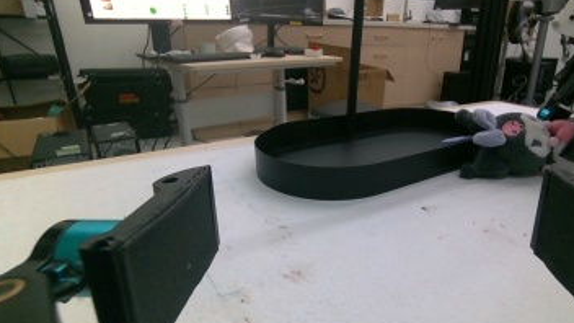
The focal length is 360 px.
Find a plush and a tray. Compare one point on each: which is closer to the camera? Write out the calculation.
Plush: at (522, 142), depth ≈ 34.1 cm
Tray: at (369, 168), depth ≈ 29.9 cm
Comparison: 29.9 < 34.1
Answer: tray
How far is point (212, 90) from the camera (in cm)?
205.6
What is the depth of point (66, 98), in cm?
235.4
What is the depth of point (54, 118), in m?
1.923
